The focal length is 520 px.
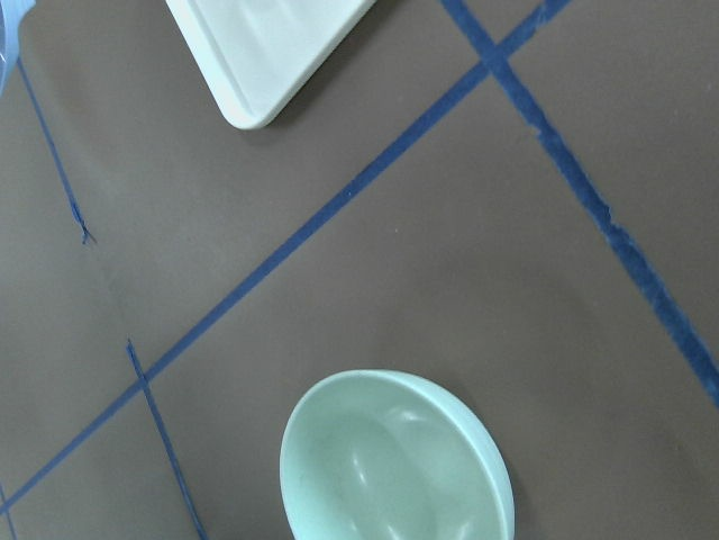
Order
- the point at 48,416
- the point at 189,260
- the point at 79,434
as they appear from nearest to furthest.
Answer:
1. the point at 189,260
2. the point at 79,434
3. the point at 48,416

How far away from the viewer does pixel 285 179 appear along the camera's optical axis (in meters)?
0.36

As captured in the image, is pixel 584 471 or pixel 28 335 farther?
pixel 28 335

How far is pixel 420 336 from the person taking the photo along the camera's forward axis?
307 millimetres

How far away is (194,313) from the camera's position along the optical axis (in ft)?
1.41

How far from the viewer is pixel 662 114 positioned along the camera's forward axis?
0.754 ft

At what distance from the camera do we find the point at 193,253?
0.42m

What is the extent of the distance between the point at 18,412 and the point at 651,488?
69.5cm

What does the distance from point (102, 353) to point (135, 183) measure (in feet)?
0.58

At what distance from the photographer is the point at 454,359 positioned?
295mm

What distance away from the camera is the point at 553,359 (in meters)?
0.26

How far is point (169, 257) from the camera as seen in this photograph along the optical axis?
0.44m

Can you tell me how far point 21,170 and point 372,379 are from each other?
543 millimetres

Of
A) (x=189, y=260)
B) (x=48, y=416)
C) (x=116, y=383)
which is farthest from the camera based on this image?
(x=48, y=416)

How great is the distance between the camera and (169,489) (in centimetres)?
46.6

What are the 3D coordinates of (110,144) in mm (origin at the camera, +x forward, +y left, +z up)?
(484, 233, 115)

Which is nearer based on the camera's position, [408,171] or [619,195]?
[619,195]

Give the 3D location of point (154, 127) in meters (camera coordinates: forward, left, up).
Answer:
(0.444, 0.176, 0.120)

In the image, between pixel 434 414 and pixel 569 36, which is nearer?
pixel 569 36

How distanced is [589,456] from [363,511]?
0.458ft

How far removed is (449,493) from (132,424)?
33.7 cm

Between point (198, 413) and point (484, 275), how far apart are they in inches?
11.01

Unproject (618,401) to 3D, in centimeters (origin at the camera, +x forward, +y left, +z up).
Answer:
(24.7, -12.3, -6.3)
